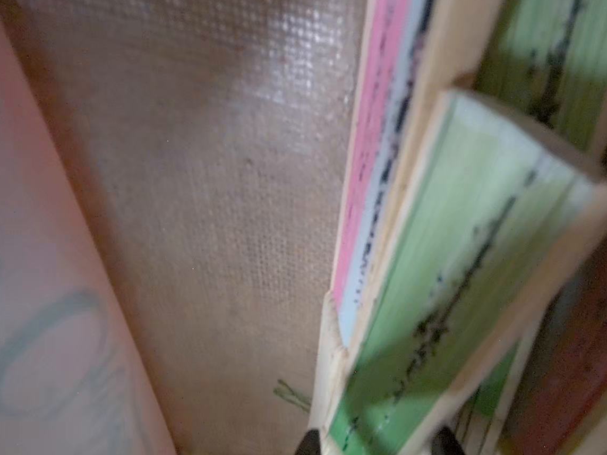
The surface at (151,229) appears at a camera distance of 0.125 m.
The surface at (122,264) appears at a camera distance of 0.138 m.
The surface at (270,67) appears at a camera distance of 0.087 m.
The surface at (44,401) appears at a camera distance of 0.129 m.
